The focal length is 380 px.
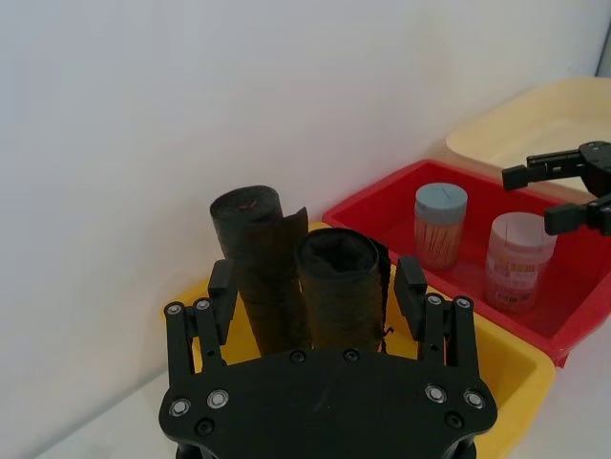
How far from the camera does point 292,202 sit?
14.69 inches

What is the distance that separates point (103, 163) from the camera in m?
0.248

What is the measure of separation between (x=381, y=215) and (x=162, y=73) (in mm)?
285

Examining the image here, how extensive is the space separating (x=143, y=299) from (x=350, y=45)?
300mm

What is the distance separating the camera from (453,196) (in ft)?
1.204

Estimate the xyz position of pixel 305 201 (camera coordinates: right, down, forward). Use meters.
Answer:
(0.001, -0.030, 0.384)

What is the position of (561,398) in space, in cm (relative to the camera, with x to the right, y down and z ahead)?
(19.5, 12.7, 28.2)

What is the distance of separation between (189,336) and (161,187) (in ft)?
0.541

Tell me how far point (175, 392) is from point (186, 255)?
0.210 m

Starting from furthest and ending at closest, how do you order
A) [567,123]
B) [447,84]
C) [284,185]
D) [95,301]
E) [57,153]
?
[567,123], [447,84], [284,185], [95,301], [57,153]

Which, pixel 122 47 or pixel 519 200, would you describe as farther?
pixel 519 200

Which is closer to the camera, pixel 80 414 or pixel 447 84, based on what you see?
pixel 80 414

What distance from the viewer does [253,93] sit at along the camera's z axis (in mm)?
305

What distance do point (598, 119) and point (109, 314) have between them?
750 mm

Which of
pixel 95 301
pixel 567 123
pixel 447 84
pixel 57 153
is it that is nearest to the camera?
pixel 57 153

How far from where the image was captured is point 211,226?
1.066ft

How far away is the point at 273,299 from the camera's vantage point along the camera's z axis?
26.4cm

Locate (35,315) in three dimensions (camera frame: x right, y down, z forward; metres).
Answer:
(-0.187, 0.059, 0.259)

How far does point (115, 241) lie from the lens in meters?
0.275

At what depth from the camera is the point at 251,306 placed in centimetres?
27.2

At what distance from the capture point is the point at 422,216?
0.373m

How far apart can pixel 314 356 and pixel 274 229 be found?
124 mm

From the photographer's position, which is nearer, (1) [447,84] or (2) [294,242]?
(2) [294,242]
